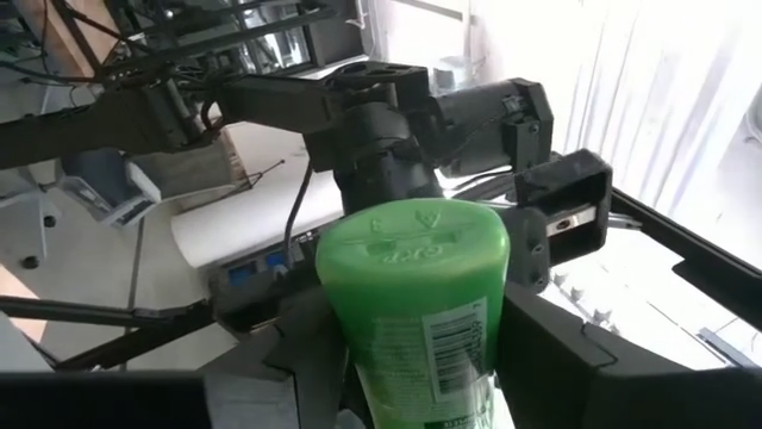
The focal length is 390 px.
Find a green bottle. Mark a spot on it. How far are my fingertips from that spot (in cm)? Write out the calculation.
Where the fingertips would meet: at (419, 285), depth ≈ 11.0 cm
Green bottle: at (416, 303), depth ≈ 7.2 cm
Ahead = object depth − fingertip depth = 7.2 − 11.0 = -3.8 cm
Right of the fingertips ≈ -0.4 cm
Down from the fingertips ≈ -0.3 cm
Total distance = √(ahead² + right² + down²) = √((-3.8)² + (-0.4)² + (-0.3)²) = 3.8 cm
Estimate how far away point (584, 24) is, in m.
1.876
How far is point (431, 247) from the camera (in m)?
0.076
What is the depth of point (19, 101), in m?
2.252
